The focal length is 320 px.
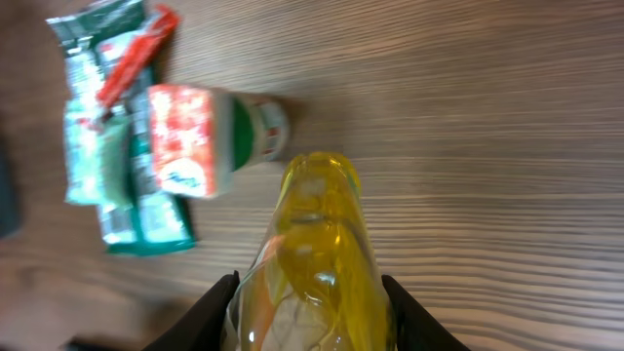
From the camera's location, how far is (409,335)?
0.066 meters

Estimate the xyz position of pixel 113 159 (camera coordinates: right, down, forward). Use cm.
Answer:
(-22.1, -1.8, 35.6)

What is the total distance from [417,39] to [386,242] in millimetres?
173

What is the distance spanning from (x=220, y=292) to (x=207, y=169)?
143 millimetres

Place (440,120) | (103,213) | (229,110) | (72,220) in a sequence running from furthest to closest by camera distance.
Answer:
(72,220) → (103,213) → (440,120) → (229,110)

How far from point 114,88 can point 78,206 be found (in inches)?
8.84

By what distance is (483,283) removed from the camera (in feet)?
0.863

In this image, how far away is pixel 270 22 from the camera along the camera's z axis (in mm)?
288

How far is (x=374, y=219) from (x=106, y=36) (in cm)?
35.1

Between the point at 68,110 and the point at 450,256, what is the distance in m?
0.425

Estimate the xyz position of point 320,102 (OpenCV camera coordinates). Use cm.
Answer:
(1.0, -6.5, 28.5)

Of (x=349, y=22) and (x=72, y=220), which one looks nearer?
(x=349, y=22)

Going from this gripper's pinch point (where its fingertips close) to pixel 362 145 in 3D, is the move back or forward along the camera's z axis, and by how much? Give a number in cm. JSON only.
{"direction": "forward", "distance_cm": 18.3}

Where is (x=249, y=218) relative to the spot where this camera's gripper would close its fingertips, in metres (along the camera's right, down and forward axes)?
(-0.064, 0.012, 0.245)

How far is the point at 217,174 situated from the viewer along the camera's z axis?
0.215m

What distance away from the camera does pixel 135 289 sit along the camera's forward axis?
0.439m

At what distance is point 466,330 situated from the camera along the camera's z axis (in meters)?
0.276

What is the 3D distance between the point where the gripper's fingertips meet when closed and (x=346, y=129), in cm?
20.3

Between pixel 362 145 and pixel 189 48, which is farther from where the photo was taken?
pixel 189 48

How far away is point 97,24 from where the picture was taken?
1.156 feet

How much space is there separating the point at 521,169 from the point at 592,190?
0.047 meters

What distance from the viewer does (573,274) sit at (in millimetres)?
237

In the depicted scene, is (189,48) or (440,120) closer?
(440,120)

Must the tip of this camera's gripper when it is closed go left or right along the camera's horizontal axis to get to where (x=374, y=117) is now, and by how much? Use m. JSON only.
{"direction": "right", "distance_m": 0.056}

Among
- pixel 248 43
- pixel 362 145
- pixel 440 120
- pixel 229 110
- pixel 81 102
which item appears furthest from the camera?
pixel 81 102

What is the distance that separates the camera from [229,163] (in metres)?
0.224

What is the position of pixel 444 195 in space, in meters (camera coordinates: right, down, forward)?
(0.112, 0.017, 0.261)
